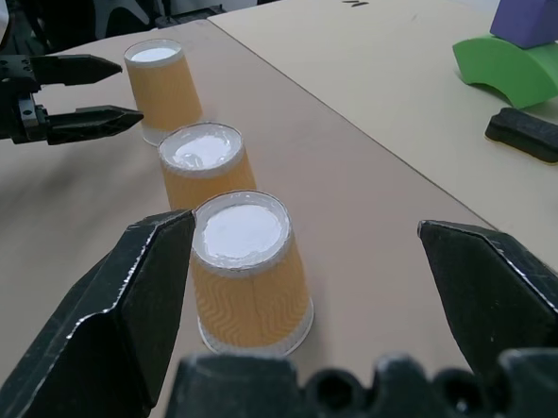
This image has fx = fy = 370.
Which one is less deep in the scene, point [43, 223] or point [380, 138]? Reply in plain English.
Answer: The closer one is point [43, 223].
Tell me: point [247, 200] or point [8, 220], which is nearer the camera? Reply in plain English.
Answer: Point [247, 200] is closest.
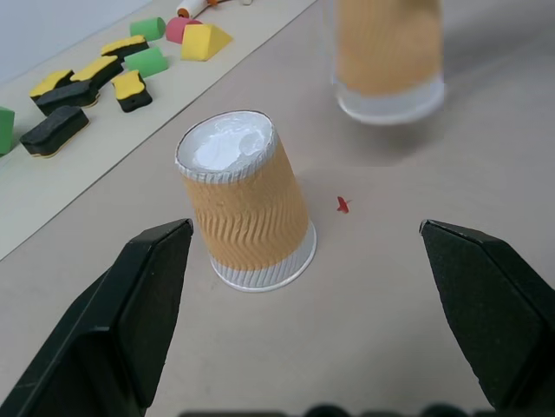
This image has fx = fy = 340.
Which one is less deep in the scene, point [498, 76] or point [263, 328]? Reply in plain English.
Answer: The closer one is point [263, 328].
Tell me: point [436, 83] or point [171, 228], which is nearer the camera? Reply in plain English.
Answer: Point [171, 228] is closest.
